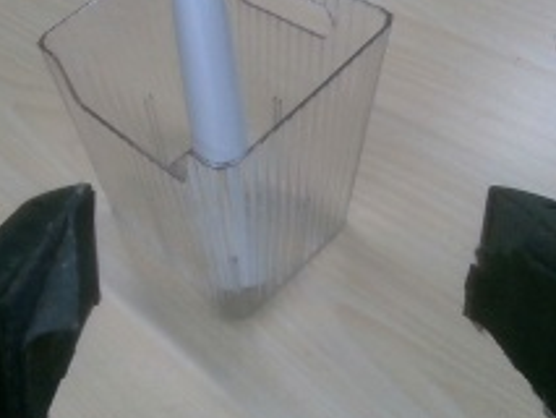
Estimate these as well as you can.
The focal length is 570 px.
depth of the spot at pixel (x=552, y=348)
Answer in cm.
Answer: 8.0 centimetres
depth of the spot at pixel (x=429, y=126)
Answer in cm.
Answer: 33.3 centimetres
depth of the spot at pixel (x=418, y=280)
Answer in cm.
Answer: 26.9 centimetres
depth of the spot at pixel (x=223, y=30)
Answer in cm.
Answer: 23.2 centimetres
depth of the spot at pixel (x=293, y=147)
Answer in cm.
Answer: 19.0 centimetres
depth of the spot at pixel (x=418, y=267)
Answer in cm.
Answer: 27.3 centimetres
